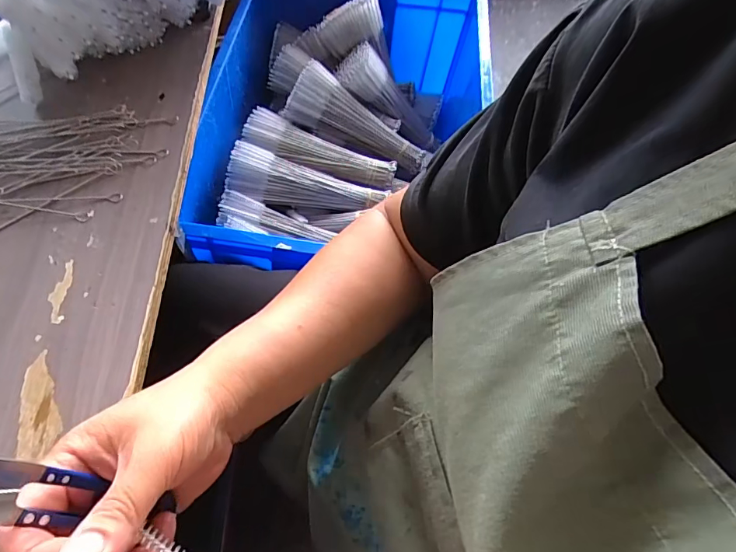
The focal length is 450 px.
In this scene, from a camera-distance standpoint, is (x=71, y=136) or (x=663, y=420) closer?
(x=663, y=420)

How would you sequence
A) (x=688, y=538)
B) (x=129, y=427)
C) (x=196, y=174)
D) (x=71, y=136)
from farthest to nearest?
(x=196, y=174), (x=71, y=136), (x=129, y=427), (x=688, y=538)

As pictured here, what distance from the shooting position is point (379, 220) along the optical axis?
1.183 ft

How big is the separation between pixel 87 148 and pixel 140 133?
4.8cm

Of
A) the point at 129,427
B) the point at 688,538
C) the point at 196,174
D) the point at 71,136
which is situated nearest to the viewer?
the point at 688,538

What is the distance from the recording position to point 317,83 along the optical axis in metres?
0.725

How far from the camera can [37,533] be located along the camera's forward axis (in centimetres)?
18.2

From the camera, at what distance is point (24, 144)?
380 mm

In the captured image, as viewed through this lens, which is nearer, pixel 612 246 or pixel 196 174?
pixel 612 246

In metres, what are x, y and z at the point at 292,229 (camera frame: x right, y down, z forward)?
(-0.109, -0.066, 0.638)

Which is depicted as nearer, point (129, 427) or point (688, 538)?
point (688, 538)

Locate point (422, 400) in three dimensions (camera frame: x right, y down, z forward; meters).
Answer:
(0.035, 0.081, 0.302)

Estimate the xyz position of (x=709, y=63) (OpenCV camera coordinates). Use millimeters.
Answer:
(122, -77, 177)

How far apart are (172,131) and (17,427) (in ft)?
0.909

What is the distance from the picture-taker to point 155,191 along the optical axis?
1.243 feet

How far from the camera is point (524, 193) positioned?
228 millimetres

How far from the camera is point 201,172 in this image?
2.052ft

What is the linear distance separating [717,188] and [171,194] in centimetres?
36.2

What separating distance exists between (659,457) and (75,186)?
43.2 cm

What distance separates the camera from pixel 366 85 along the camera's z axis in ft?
2.505

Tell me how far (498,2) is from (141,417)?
1.805 metres

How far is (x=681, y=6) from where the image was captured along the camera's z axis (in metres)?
0.179

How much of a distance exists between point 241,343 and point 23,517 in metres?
0.130
